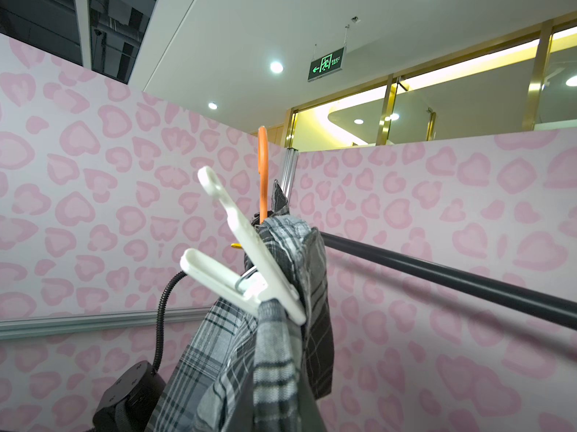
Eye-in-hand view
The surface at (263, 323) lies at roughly 0.081 m from the camera.
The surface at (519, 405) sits 0.417 m from the camera.
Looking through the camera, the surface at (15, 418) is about 0.513 m away.
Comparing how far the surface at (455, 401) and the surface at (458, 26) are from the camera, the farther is the surface at (458, 26).
